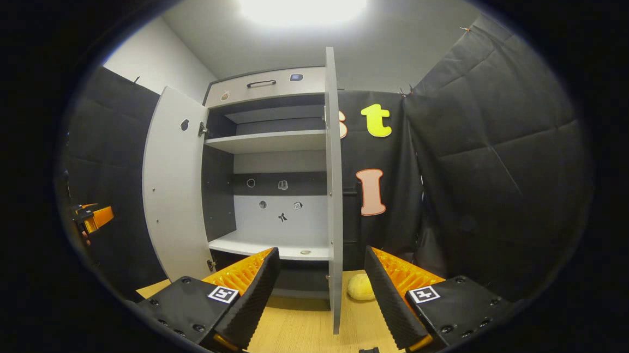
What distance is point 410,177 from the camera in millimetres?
988

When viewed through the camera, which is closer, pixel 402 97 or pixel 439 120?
pixel 439 120

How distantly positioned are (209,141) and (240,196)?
366mm

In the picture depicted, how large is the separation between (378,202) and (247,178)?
0.771 m

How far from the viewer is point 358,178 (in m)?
1.040

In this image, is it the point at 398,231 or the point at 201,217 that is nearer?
the point at 201,217

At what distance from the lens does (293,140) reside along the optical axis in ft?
1.933

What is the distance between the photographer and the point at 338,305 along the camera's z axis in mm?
245

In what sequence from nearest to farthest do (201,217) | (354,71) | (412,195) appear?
(201,217)
(412,195)
(354,71)

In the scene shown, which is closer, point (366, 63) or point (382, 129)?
point (382, 129)

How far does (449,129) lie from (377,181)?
0.563 meters

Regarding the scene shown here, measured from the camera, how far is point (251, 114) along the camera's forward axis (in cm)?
68.9

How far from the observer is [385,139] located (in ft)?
3.462

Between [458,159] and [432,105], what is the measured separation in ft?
1.261

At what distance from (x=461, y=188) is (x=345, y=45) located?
5.051ft

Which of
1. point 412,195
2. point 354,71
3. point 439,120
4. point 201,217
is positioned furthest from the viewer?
point 354,71

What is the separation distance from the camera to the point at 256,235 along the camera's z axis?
76.1cm

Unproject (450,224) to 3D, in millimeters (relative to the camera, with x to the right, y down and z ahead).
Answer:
(660, 269, 631)

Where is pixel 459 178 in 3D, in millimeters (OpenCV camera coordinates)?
(617, 12, 558)

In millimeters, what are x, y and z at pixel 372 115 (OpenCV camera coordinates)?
(390, -472, 1079)

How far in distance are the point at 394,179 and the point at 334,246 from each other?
93.1 cm

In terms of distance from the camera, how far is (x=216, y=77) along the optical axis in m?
1.778

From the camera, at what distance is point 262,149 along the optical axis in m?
0.744
